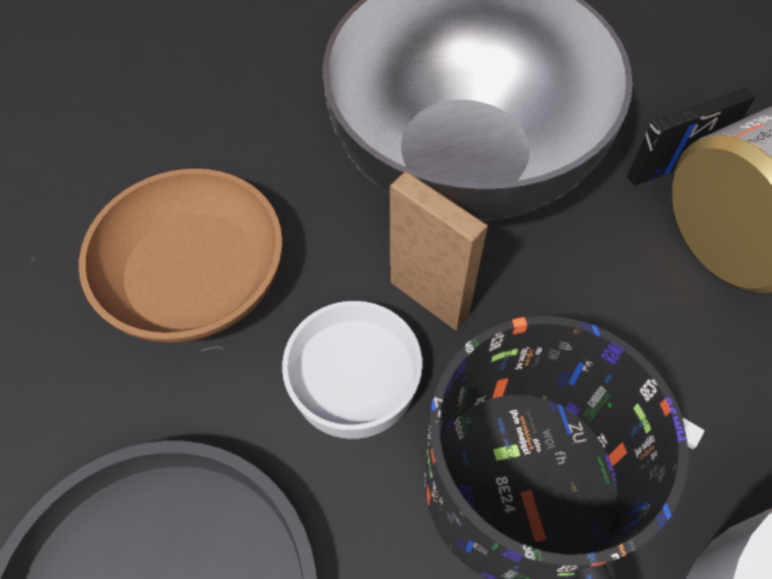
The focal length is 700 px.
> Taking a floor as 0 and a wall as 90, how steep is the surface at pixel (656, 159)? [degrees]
90 deg
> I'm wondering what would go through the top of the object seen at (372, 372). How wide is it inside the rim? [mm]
55 mm
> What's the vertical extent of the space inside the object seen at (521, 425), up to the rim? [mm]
66 mm
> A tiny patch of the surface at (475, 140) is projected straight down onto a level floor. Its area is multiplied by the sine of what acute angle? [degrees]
90 deg
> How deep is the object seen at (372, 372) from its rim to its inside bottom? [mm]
13 mm
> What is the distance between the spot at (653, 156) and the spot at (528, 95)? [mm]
75 mm
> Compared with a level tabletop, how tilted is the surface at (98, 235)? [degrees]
74 deg
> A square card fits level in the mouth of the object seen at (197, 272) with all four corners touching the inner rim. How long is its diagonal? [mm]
85 mm
